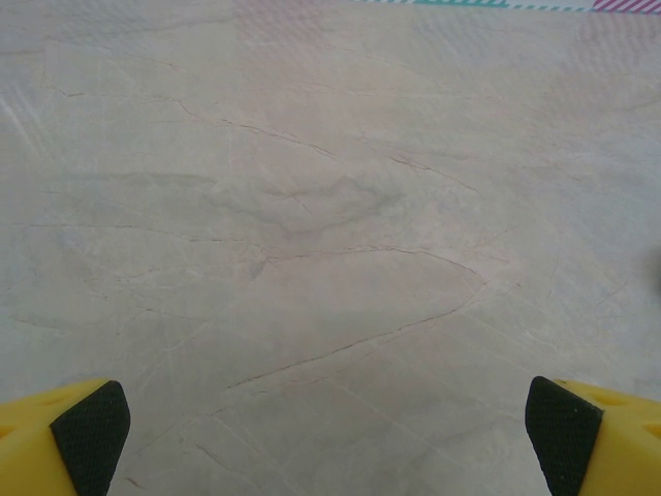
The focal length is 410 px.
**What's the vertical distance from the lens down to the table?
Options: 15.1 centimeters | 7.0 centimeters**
15.1 centimeters

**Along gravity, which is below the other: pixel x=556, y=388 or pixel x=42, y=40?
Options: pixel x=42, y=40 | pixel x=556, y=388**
pixel x=42, y=40

